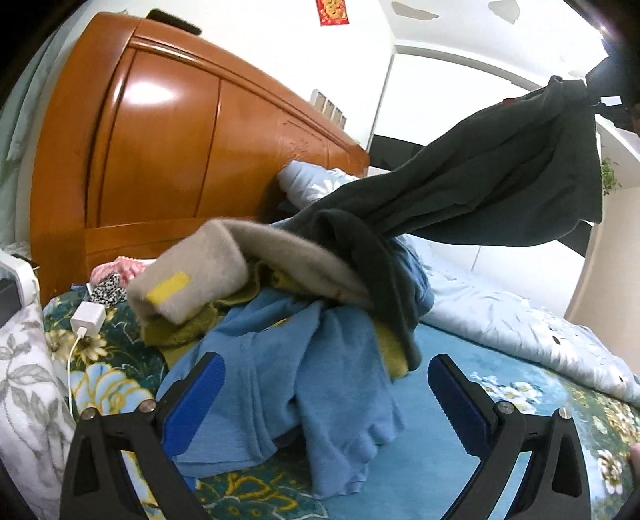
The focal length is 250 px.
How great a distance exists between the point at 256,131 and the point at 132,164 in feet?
1.188

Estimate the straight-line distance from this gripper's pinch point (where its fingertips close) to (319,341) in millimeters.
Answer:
125

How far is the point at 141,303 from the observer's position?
218mm

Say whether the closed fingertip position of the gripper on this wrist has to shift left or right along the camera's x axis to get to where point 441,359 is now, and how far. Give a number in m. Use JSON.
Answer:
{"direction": "right", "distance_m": 0.052}

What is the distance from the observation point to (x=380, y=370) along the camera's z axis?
28.3 centimetres

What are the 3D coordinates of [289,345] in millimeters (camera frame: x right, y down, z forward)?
(-33, 62, 230)

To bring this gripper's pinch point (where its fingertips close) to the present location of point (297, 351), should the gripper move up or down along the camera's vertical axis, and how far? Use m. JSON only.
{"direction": "down", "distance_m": 0.032}

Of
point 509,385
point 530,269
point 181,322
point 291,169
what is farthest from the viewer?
point 530,269

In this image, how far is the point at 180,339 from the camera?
24.8 centimetres

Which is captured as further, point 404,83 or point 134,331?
point 404,83

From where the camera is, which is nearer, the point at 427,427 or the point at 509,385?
the point at 427,427

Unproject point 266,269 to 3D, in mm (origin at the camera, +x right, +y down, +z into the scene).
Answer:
(-71, -15, 300)

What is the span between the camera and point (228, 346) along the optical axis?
0.222 metres

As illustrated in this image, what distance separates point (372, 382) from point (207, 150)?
54.8cm

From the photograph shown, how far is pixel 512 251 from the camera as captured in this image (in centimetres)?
145.3

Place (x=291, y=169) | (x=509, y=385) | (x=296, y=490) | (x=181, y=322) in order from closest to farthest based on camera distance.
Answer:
(x=296, y=490)
(x=181, y=322)
(x=509, y=385)
(x=291, y=169)

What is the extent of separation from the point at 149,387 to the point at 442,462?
1.175 feet

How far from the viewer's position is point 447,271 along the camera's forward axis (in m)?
0.984

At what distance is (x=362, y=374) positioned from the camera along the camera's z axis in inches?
10.23

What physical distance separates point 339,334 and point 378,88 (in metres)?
2.026

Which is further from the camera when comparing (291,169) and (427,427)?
(291,169)

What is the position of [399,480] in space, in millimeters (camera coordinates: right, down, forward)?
(82, 217, 194)

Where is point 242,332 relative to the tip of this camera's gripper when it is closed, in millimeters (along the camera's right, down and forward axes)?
(-86, 19, 114)

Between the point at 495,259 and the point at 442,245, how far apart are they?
17.72 inches

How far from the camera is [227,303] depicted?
0.878 feet

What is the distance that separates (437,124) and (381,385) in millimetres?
1939

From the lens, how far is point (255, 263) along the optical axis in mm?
299
